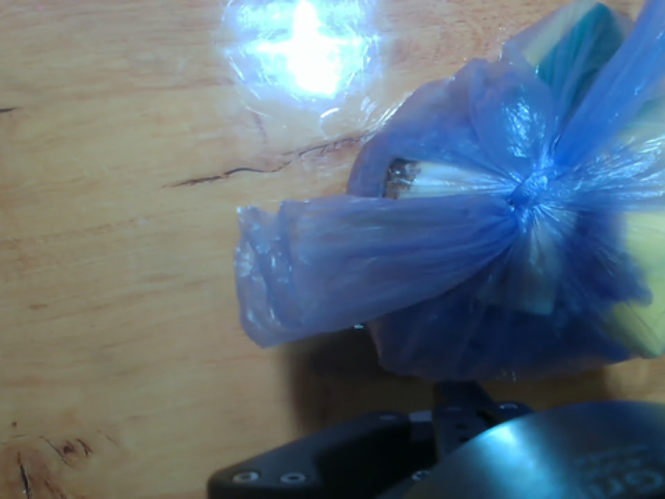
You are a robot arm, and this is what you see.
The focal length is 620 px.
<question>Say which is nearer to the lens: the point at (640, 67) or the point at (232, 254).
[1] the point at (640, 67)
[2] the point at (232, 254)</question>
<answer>[1]</answer>
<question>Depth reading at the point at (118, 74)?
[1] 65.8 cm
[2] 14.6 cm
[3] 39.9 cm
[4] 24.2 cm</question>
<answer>[3]</answer>
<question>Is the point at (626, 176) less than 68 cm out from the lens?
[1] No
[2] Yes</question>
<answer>[2]</answer>
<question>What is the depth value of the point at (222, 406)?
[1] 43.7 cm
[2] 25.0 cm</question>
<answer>[1]</answer>
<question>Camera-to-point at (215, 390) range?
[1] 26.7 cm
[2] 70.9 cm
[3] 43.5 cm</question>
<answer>[3]</answer>
